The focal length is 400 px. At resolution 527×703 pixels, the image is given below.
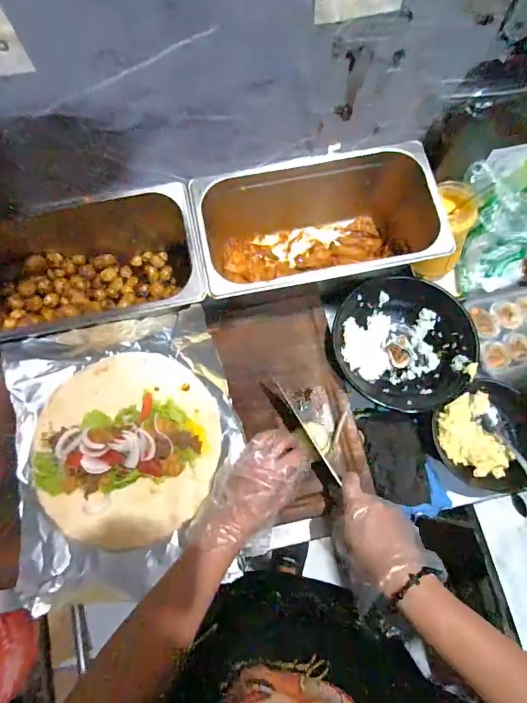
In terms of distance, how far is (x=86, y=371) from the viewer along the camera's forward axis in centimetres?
56.5

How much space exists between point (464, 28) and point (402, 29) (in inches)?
2.89

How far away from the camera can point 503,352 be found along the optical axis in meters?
0.584

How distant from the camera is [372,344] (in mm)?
593

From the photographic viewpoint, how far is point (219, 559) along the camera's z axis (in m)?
0.421

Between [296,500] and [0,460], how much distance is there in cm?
40.7

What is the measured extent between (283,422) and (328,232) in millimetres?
333

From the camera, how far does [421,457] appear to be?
0.548 meters

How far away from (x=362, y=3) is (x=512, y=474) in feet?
1.844

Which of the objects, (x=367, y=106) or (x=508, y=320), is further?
(x=508, y=320)

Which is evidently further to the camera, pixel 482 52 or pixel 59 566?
pixel 59 566

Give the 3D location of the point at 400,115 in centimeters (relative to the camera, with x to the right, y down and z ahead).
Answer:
(16.8, -29.0, 49.0)

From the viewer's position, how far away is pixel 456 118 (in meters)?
0.490

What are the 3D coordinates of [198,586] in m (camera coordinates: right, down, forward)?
(-0.067, 0.241, 0.409)

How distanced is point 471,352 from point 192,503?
430 mm

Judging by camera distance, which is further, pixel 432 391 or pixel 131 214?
pixel 131 214

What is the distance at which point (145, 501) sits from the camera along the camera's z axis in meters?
0.513

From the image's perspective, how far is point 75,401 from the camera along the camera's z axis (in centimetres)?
55.0

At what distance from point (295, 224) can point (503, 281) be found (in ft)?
1.128

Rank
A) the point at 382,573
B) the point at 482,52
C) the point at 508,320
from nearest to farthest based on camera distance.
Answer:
the point at 382,573
the point at 482,52
the point at 508,320

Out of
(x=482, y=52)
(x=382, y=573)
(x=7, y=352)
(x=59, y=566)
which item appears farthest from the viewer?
(x=7, y=352)

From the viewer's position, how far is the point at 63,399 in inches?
21.58

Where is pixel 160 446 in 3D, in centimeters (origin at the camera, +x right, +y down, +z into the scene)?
(-12.8, 11.7, 49.3)
